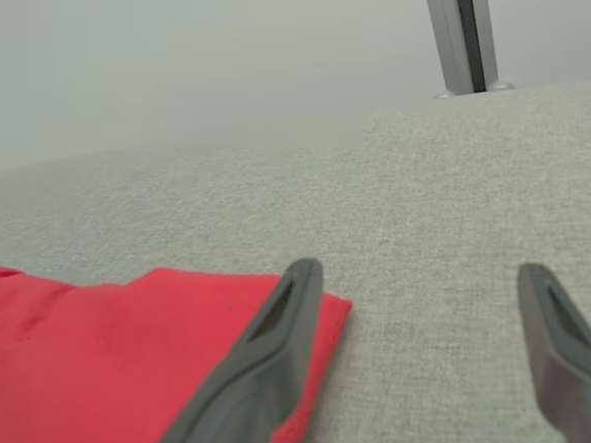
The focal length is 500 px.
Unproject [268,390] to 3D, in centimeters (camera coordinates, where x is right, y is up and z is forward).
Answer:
(-0.4, -2.7, 8.4)

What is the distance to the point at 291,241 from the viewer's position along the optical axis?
0.27 m

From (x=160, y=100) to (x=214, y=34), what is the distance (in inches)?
6.16

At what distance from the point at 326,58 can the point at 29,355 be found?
55.8cm

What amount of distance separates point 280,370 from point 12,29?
92.2cm

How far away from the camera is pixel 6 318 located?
251 millimetres

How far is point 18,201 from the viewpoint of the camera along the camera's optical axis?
502 millimetres

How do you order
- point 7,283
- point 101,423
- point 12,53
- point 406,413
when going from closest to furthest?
point 406,413
point 101,423
point 7,283
point 12,53

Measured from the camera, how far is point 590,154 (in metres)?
0.23

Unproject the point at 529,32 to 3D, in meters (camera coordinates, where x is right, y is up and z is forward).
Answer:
(0.281, 0.235, 0.575)

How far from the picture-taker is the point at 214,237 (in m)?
0.30

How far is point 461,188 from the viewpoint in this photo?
24.7cm

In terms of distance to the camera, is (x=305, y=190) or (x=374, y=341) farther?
(x=305, y=190)

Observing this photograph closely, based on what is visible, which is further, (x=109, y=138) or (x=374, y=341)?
(x=109, y=138)

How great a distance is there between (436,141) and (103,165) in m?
0.32

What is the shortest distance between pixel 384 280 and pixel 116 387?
10.7 centimetres

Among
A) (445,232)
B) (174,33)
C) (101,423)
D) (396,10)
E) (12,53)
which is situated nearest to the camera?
(101,423)

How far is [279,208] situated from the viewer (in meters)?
0.30

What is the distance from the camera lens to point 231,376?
0.08 meters

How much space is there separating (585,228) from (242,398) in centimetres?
17.0

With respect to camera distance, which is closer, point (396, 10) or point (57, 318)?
point (57, 318)

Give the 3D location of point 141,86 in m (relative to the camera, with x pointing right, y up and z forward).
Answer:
(-0.222, 0.201, 0.838)

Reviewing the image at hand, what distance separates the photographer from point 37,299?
10.20 inches
